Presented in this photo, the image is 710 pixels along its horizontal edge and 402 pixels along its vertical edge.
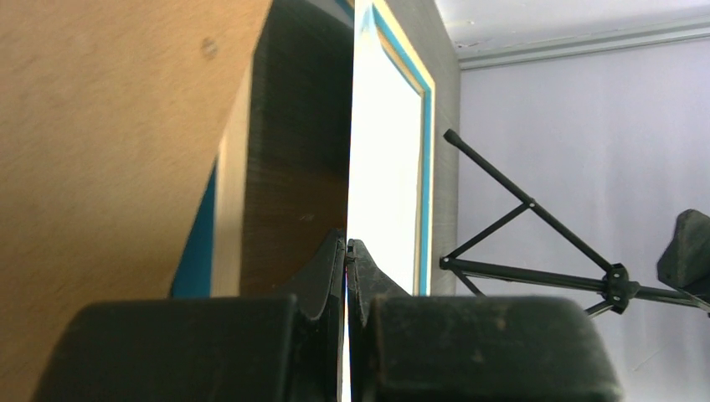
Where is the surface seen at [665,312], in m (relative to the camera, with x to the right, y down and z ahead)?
(0.545, 0.195, 0.628)

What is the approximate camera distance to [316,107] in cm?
22.7

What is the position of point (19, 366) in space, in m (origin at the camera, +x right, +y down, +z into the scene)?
(-0.064, 0.032, 0.069)

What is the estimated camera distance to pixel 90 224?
7.7 centimetres

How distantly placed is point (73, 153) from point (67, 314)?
3.3 cm

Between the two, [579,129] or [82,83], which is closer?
[82,83]

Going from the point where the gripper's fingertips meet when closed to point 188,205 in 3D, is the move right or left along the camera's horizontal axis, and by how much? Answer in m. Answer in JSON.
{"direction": "left", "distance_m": 0.041}

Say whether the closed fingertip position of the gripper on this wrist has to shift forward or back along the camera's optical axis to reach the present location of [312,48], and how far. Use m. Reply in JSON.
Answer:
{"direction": "forward", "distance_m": 0.072}

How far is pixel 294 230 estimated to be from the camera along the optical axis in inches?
8.08

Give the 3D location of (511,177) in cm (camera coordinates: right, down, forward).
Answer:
(31.7, -4.8, 72.7)

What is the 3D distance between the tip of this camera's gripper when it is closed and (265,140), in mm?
73

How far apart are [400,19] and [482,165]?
0.807ft

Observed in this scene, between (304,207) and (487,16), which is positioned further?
(487,16)

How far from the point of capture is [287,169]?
0.655 ft

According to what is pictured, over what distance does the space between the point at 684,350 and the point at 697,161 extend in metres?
0.327

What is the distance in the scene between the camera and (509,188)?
52.4 centimetres

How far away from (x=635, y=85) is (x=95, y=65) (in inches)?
32.87

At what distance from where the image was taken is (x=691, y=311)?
2.019 feet

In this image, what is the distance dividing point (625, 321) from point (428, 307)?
2.650 feet

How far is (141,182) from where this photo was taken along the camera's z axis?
0.278 ft

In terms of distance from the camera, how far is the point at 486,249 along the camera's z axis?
29.30 inches

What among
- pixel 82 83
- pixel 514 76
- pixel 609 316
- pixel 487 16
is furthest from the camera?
pixel 514 76

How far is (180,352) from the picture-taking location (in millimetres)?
31

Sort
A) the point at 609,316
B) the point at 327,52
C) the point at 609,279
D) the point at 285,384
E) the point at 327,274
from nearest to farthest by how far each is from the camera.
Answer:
the point at 285,384 → the point at 327,274 → the point at 327,52 → the point at 609,279 → the point at 609,316

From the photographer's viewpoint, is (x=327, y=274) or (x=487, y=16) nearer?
(x=327, y=274)

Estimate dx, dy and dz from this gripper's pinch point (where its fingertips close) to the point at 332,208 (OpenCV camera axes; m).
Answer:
(-0.012, -0.014, 0.096)
